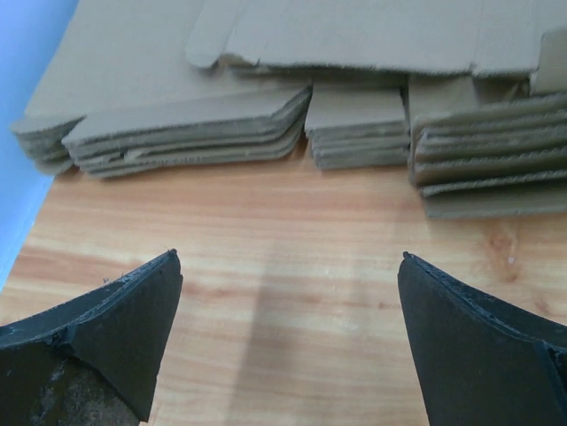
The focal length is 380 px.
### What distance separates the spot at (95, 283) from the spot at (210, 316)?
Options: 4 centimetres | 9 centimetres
9 centimetres

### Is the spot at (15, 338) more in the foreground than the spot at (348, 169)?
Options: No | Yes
Yes

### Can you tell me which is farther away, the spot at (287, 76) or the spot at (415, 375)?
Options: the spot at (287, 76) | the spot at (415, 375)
the spot at (287, 76)

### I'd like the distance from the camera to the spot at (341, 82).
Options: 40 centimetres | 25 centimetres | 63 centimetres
25 centimetres

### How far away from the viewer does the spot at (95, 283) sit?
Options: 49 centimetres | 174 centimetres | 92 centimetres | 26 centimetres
26 centimetres

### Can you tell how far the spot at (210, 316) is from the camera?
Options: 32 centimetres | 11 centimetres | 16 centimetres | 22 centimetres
22 centimetres

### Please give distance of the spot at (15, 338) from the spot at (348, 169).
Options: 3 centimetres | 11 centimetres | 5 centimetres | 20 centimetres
20 centimetres

